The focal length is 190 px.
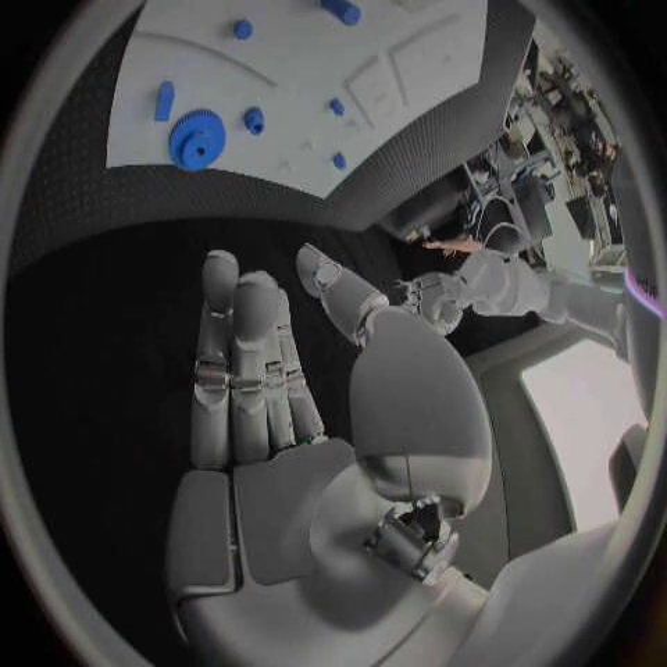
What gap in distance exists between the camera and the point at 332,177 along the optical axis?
13.27 inches

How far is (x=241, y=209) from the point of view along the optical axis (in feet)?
0.93

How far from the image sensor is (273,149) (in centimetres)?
20.4

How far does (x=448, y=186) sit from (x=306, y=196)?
4.816 feet

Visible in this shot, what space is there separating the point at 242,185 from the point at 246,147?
64 millimetres

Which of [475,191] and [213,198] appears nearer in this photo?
[213,198]

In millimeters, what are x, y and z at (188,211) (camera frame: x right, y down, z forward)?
(-207, -143, 209)

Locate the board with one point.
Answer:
[278, 71]

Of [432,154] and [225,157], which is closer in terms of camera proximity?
[225,157]

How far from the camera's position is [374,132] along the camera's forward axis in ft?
0.83

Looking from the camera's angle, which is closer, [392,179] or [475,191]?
[392,179]

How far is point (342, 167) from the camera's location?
0.28 meters

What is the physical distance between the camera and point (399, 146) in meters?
0.32

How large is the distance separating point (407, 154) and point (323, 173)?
237 millimetres

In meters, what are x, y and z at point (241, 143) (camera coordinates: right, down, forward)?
(-0.105, -0.184, 0.168)

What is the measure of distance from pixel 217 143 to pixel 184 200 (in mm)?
100

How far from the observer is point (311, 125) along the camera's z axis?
0.642 ft

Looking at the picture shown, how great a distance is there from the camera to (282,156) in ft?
0.74

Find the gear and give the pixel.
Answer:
(199,139)
